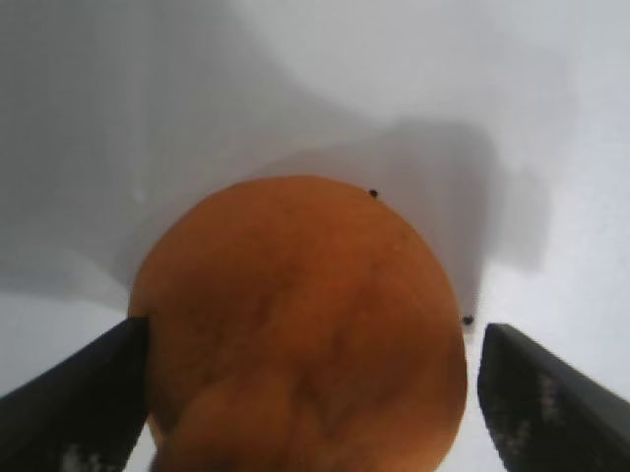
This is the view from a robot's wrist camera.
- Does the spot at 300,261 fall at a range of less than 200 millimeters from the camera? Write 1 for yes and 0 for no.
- 1
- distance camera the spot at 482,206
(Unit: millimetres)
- 126 millimeters
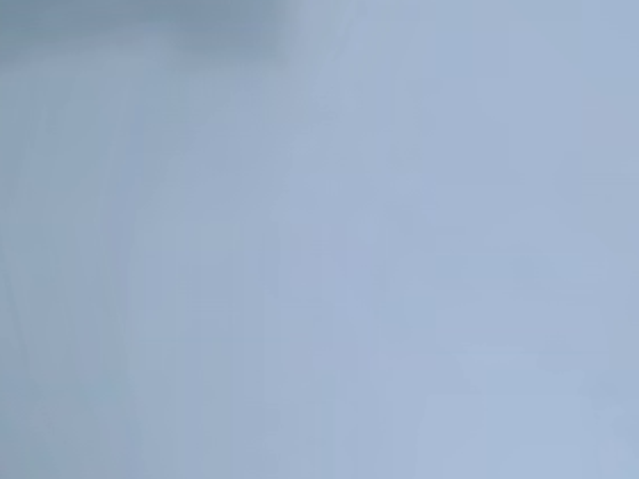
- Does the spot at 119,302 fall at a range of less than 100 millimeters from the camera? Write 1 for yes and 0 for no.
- 0
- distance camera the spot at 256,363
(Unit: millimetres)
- 275 millimeters
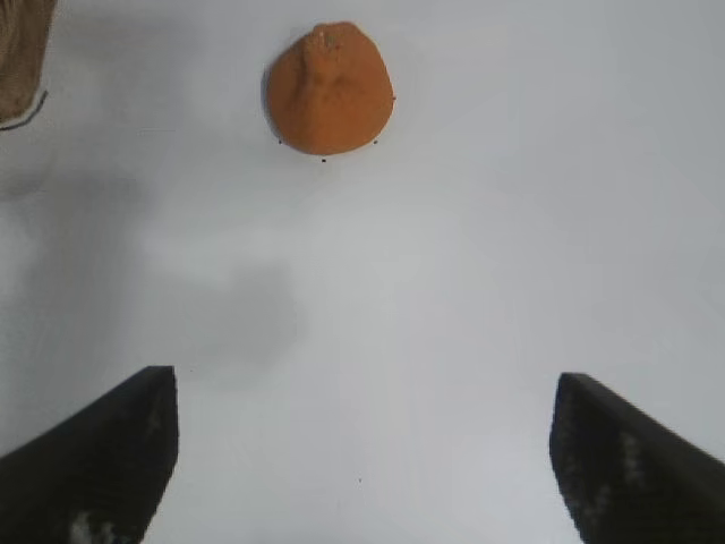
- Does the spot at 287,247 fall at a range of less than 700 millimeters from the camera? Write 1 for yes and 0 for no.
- 1
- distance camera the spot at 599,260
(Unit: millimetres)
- 370 millimeters
